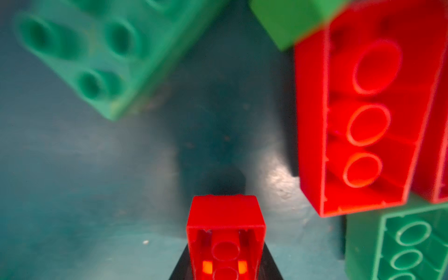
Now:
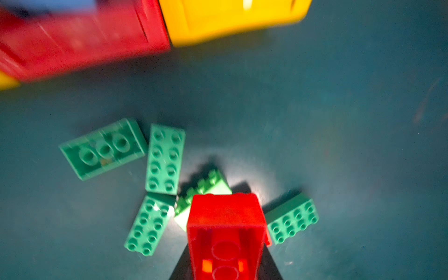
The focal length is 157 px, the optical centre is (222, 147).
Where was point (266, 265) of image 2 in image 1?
on the gripper
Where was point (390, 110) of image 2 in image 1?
out of view
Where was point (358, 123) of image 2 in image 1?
out of view
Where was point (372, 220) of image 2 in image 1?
out of view
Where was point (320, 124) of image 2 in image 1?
out of view
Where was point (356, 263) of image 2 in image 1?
out of view
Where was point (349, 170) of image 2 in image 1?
out of view
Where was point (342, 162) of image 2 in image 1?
out of view
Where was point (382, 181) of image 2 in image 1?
out of view
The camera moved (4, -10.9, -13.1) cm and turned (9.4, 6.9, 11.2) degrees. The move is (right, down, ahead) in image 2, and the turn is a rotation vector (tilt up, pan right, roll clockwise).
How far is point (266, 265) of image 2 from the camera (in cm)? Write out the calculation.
Same point in image 1: it moves with the camera, so can't triangulate
Estimated depth ≈ 6.8 cm
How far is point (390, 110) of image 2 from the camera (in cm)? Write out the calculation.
Same point in image 1: out of view, so can't triangulate
Estimated depth ≈ 21.2 cm
